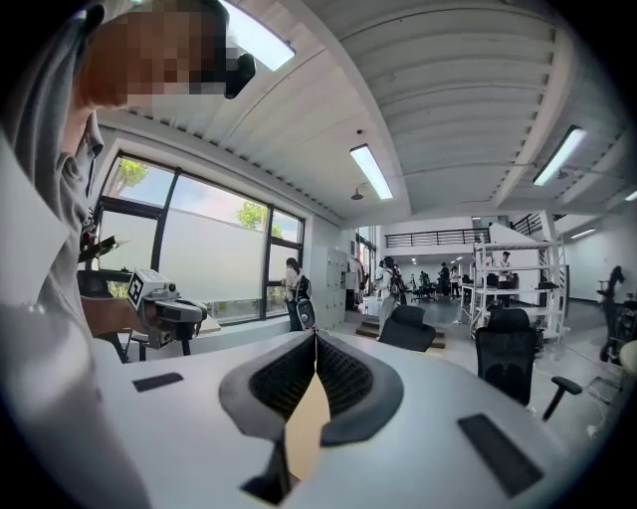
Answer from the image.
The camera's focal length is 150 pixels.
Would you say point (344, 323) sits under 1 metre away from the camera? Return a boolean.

False

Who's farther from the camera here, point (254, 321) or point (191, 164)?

Point (254, 321).

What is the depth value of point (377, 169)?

Around 1.58 metres.

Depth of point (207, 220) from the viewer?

Around 1.94 metres.

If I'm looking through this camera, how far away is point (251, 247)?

Around 2.53 metres.

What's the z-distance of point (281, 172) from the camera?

Around 2.24 metres.

